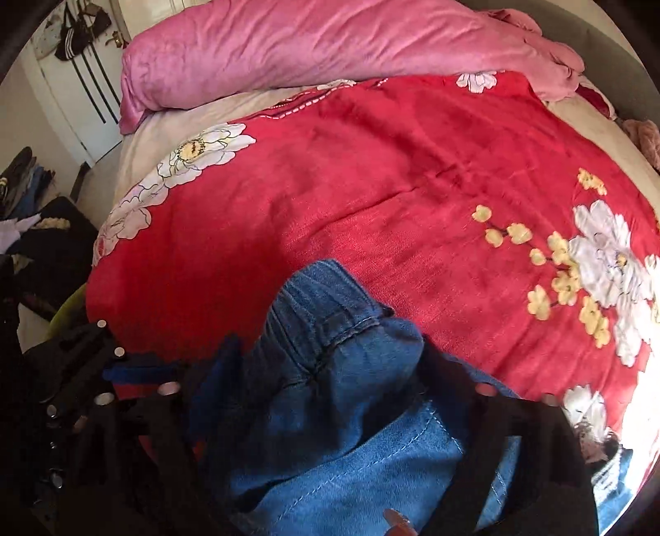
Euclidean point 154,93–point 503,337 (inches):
20.4
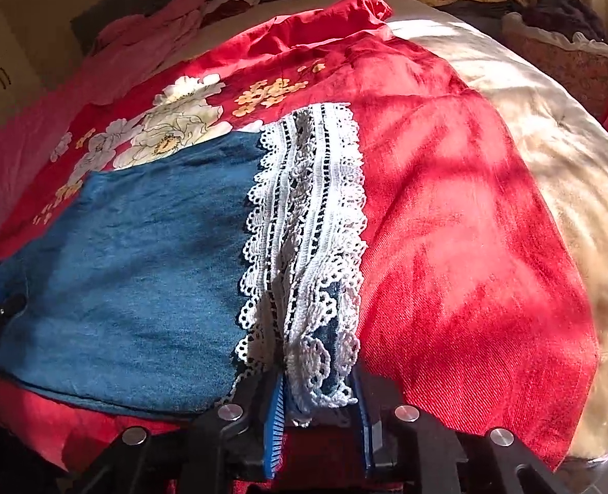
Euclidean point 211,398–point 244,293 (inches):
2.2
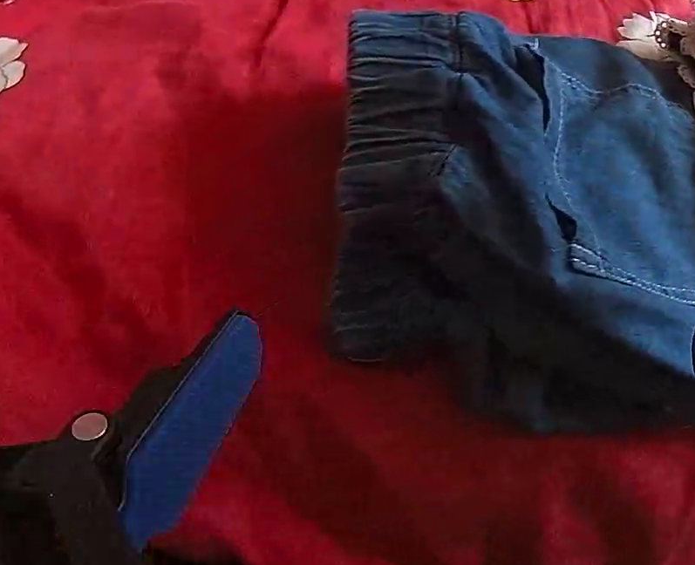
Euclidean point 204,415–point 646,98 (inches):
8.2
